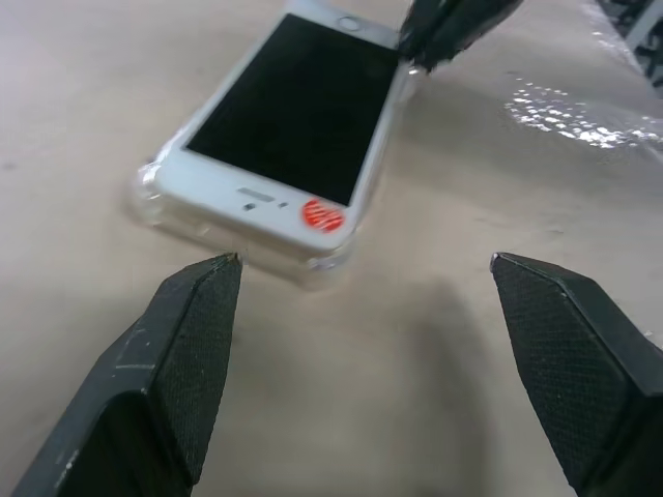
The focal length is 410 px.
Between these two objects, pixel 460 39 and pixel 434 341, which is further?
pixel 460 39

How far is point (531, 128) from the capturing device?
0.173 meters

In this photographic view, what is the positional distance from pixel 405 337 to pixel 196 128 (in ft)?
0.275

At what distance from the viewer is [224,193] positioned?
0.353 feet

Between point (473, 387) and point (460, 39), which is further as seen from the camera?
point (460, 39)

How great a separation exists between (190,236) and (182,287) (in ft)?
0.123

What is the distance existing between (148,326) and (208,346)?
16 mm

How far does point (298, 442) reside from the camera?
0.083 m

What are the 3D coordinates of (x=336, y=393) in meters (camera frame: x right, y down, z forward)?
(0.001, 0.032, 0.091)

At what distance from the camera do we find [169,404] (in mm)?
61

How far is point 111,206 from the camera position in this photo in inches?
4.38

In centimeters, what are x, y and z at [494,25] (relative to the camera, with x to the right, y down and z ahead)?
(5.6, -7.8, 14.0)

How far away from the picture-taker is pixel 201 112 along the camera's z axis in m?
0.124

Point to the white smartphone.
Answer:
[295,123]

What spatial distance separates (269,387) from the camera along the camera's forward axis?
0.089 m

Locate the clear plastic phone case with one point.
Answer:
[155, 197]

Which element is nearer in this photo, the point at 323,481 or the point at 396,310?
the point at 323,481

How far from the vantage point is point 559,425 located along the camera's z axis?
7.2cm

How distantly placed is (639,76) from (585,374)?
0.779 feet
